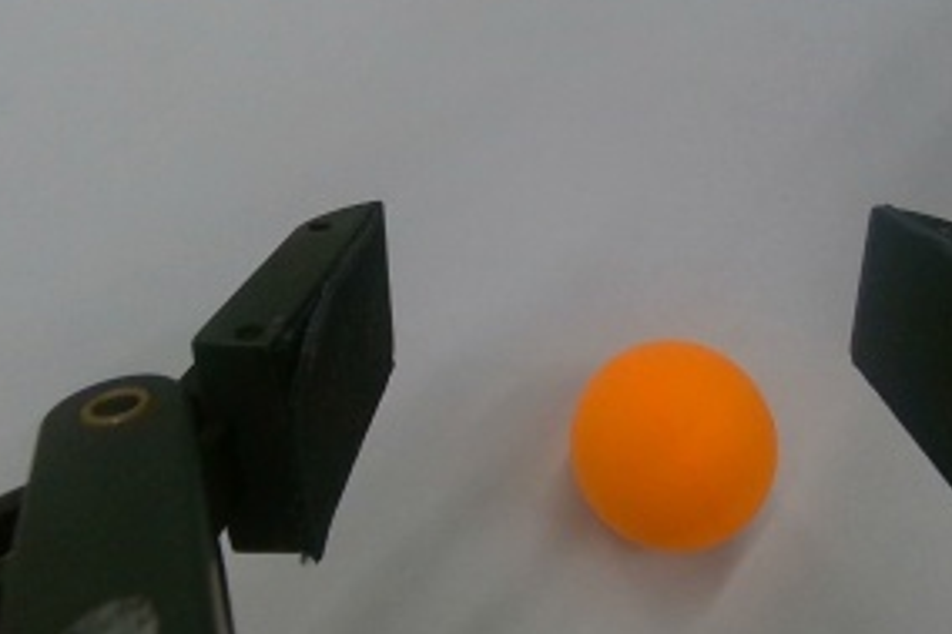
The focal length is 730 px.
The orange ball at [672, 444] has a width of 3.8 cm.
The image puts the orange ball at [672, 444] at a depth of 12.9 cm.
